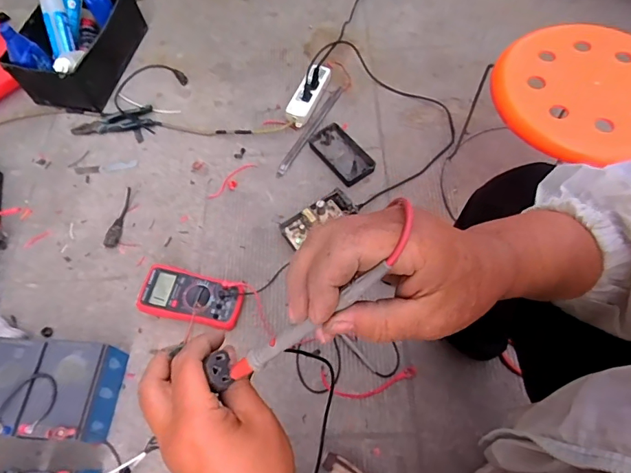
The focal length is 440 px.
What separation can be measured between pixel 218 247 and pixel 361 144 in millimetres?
392

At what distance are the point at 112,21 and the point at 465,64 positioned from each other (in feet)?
2.915

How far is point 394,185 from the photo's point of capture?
93.1 cm

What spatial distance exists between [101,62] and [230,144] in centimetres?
39.2

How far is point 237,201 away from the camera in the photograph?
3.142ft

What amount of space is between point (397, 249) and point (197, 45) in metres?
1.150

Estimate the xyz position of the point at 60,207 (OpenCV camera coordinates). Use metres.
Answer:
(-0.560, -0.064, 0.971)

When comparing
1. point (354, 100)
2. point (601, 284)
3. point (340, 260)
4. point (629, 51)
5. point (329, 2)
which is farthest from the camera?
point (329, 2)

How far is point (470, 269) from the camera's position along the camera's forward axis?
23.8cm

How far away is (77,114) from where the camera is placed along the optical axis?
1.072 metres

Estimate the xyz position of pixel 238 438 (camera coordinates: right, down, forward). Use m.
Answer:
(-0.047, 0.123, 0.270)

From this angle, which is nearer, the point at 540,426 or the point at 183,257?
the point at 540,426

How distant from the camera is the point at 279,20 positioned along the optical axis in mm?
1171

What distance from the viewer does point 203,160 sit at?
3.308 ft

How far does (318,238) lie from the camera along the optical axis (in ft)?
0.768

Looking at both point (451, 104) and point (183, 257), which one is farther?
point (451, 104)

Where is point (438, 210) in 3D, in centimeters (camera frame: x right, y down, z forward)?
(25.4, -5.3, 91.3)

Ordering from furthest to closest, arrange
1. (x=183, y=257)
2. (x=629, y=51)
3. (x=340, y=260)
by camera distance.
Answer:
(x=183, y=257), (x=629, y=51), (x=340, y=260)

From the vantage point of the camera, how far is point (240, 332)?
32.67 inches

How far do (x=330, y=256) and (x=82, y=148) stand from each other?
40.02 inches

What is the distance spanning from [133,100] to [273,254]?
561 millimetres

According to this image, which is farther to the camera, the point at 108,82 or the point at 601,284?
the point at 108,82

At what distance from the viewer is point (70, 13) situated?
109.1 cm
